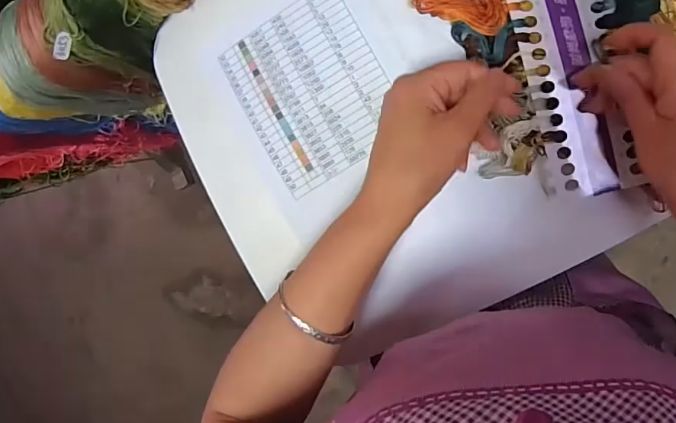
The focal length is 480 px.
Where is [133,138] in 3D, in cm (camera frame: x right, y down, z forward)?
(-31.7, -10.3, 66.6)

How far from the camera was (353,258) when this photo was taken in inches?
12.23

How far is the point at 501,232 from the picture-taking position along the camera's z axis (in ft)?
1.288

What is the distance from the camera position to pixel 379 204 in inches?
12.01

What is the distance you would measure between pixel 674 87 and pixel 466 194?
19.6 cm

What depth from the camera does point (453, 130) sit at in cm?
29.5

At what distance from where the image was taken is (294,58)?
40.3 centimetres

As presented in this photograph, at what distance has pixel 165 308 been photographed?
152.5 centimetres

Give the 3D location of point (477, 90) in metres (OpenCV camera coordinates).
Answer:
(0.094, -0.083, 0.307)

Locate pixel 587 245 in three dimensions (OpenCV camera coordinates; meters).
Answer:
(0.220, 0.033, 0.379)

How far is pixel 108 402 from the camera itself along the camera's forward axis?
1.669 meters

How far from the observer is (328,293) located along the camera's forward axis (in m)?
0.318

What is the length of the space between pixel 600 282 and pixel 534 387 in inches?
10.84

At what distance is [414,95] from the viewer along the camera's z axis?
30.4 centimetres
